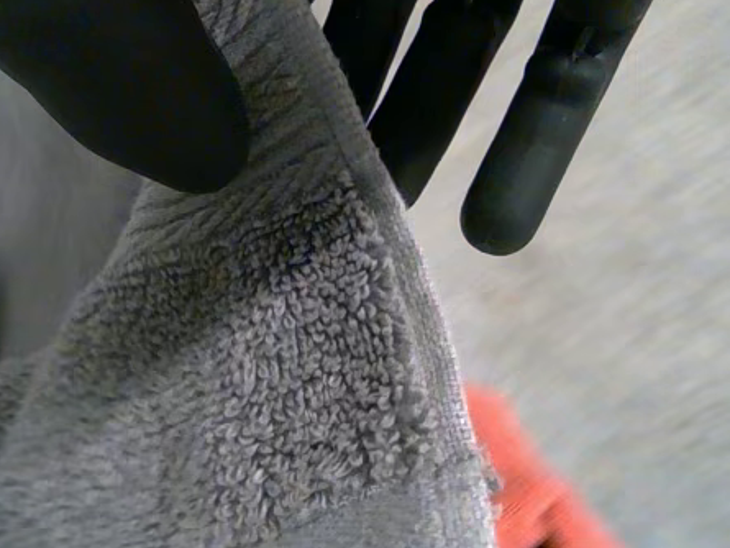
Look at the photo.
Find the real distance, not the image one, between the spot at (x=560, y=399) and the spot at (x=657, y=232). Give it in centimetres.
~20.9cm
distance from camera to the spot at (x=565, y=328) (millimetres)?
~722mm
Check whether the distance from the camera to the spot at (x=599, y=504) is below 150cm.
yes
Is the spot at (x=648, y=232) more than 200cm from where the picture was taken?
no
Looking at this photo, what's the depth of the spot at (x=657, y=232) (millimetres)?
~667mm
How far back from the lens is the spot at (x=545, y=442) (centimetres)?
~76.1cm
